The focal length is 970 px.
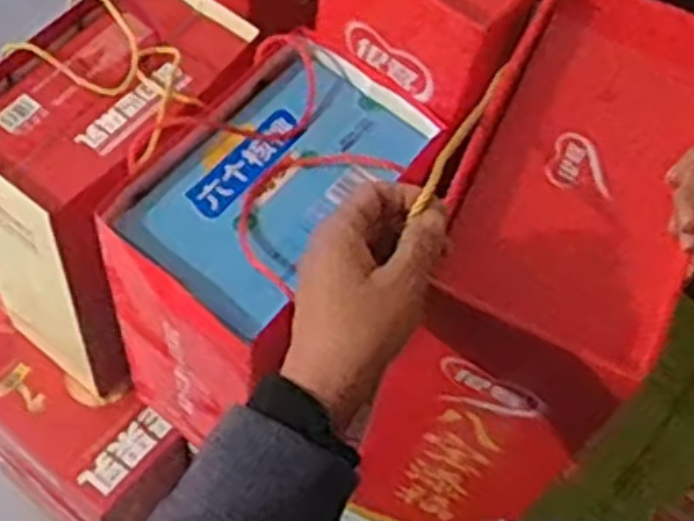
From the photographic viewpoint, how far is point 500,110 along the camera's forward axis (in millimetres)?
595

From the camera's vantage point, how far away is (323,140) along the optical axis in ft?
2.346

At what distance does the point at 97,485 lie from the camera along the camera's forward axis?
3.666 ft

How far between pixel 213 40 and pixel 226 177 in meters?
0.327

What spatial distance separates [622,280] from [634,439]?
1.523 feet

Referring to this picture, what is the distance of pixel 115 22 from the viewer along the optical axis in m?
0.942

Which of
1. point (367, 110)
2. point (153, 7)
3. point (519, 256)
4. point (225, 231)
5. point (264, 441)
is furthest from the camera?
point (153, 7)

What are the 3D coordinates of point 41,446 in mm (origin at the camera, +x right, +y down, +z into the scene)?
(-362, 220, 1141)

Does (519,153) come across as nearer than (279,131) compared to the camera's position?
Yes

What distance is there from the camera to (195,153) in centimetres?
69.5

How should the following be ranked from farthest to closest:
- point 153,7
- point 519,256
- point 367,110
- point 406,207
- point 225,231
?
1. point 153,7
2. point 367,110
3. point 225,231
4. point 519,256
5. point 406,207

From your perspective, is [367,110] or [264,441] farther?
[367,110]

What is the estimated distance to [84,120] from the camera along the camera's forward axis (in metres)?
0.881

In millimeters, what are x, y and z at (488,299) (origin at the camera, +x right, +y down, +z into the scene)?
(77, 21, 528)

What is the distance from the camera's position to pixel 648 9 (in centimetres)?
66.4

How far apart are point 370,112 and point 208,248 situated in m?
0.178

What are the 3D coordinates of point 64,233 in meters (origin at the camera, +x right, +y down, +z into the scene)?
(-0.243, -0.023, 0.824)

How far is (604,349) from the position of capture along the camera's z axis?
20.60 inches

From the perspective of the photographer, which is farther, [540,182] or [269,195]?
[269,195]

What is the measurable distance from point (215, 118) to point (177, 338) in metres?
0.167

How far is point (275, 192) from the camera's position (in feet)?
2.258

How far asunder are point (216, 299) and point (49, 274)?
34.9cm

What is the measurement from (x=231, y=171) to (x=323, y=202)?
7.0cm
